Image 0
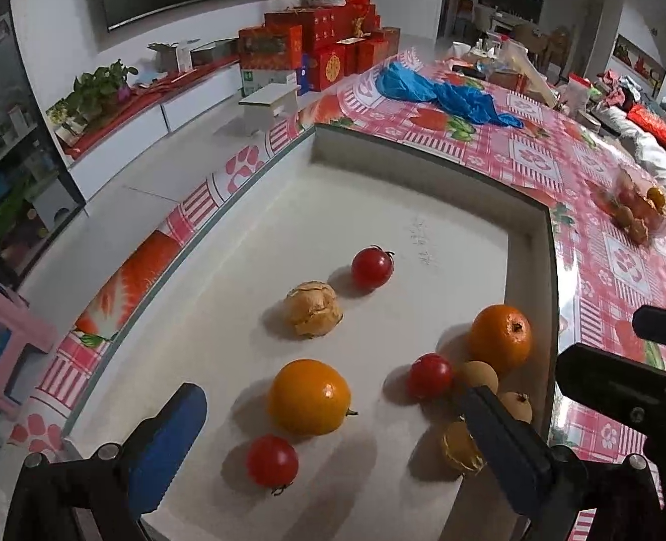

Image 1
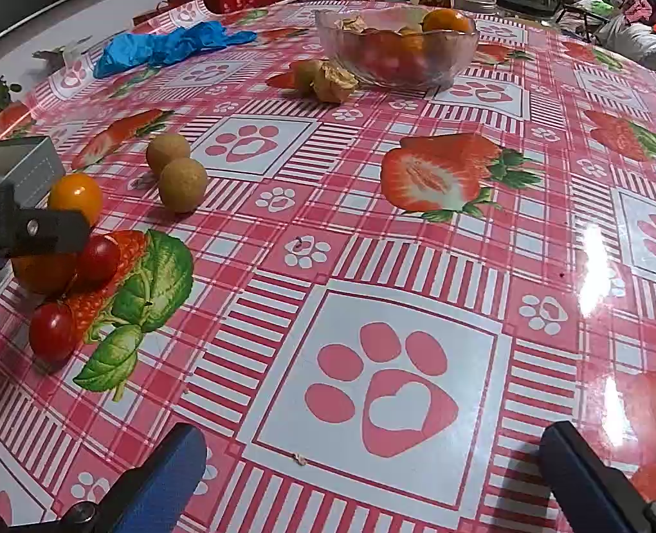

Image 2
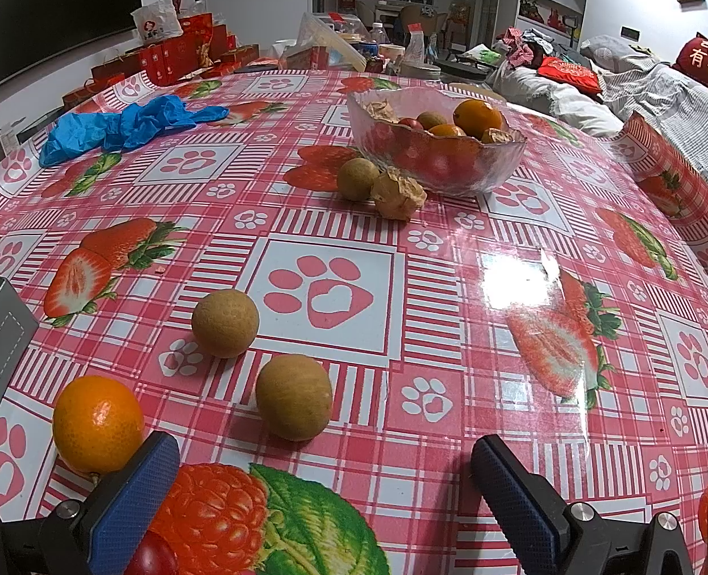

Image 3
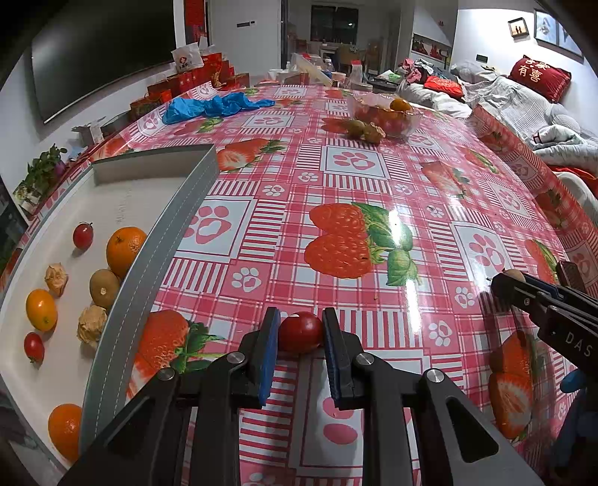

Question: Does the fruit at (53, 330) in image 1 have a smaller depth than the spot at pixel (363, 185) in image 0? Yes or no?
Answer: Yes.

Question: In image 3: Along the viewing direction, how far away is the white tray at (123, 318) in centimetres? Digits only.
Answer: 9.7

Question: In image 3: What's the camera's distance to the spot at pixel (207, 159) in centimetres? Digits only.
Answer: 18.9

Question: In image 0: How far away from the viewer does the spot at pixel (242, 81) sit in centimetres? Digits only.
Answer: 163.9

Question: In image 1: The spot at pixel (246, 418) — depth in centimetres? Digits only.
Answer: 11.7

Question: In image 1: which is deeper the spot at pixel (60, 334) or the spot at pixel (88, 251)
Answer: spot at pixel (88, 251)

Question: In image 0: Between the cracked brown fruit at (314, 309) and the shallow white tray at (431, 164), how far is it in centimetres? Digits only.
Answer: 15.9

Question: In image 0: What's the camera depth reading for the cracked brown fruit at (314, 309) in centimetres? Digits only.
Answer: 15.3

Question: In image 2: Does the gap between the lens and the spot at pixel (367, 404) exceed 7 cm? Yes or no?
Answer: Yes.

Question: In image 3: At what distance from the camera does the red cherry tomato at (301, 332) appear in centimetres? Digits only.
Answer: 10.7

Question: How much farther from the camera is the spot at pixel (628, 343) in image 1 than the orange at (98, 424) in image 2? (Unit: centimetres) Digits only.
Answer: 4.0

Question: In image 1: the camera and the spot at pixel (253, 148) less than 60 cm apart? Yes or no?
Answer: Yes.

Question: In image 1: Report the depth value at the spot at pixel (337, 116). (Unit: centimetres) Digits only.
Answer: 24.4

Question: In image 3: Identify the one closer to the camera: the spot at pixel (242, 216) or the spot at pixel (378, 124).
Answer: spot at pixel (242, 216)

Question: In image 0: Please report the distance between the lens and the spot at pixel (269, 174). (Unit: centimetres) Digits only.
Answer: 21.5

